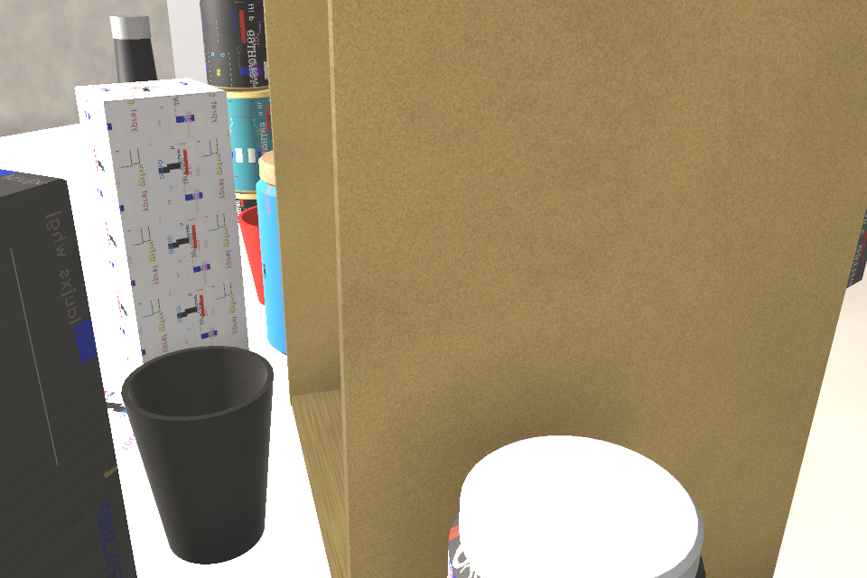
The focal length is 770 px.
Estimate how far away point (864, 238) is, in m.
0.709
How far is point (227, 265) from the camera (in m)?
0.544
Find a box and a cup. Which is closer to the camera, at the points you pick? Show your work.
Box: pixel (165, 214), depth ≈ 50.4 cm
Cup: pixel (206, 451), depth ≈ 34.7 cm
Compare the depths: 34.7 < 50.4
Closer: cup
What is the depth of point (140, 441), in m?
0.353
